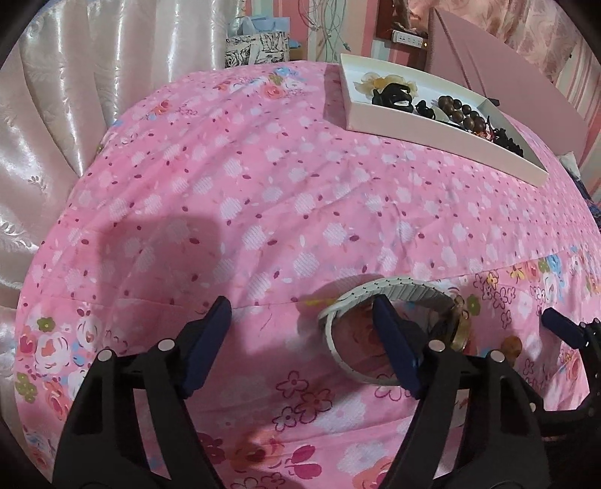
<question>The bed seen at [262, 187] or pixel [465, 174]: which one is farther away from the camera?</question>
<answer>pixel [465, 174]</answer>
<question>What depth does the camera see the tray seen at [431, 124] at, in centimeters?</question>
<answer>18.7 cm</answer>
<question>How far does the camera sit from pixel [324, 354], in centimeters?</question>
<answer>10.7 cm</answer>
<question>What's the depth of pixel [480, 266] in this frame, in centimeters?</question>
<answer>13.5 cm</answer>
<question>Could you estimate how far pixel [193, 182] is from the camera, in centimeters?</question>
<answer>15.6 cm</answer>
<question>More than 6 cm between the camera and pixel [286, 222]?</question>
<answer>yes</answer>
